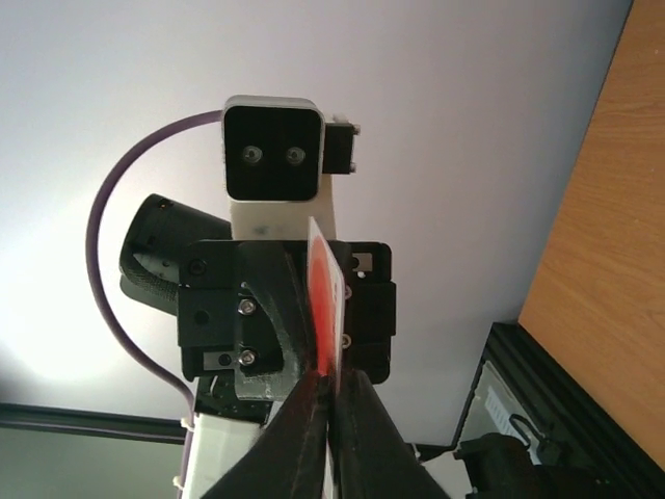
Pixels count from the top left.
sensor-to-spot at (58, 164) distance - 23.2in.
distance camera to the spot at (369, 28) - 21.7in.
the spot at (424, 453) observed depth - 31.2in.
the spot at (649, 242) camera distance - 16.1in.
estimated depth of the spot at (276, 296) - 5.3in.
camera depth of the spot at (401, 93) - 22.9in.
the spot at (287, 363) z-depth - 4.6in.
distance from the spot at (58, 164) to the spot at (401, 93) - 20.1in.
